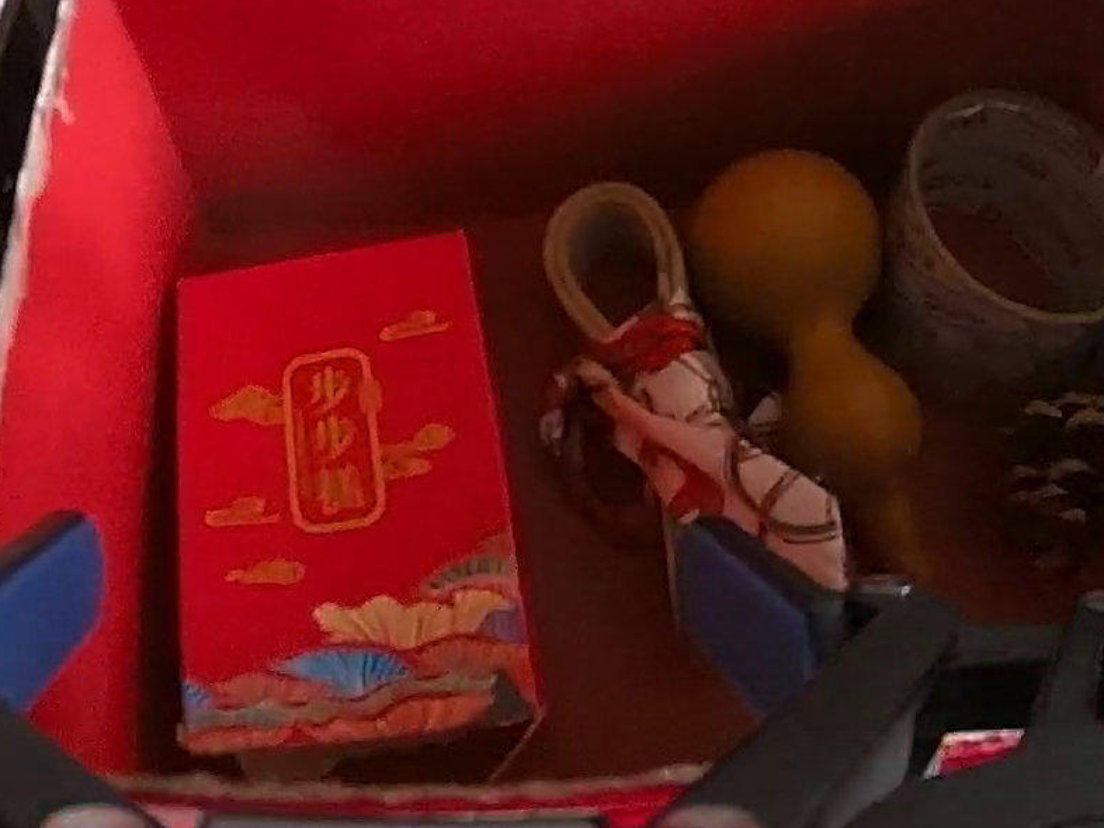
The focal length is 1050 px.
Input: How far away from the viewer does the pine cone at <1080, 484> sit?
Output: About 22.2 cm.
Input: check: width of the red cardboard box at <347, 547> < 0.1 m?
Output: Yep.
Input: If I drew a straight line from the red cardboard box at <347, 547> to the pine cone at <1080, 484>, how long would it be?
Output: About 18.5 cm.
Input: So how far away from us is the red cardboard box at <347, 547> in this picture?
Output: About 23.8 cm.
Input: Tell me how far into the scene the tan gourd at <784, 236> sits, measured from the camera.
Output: About 26.1 cm.
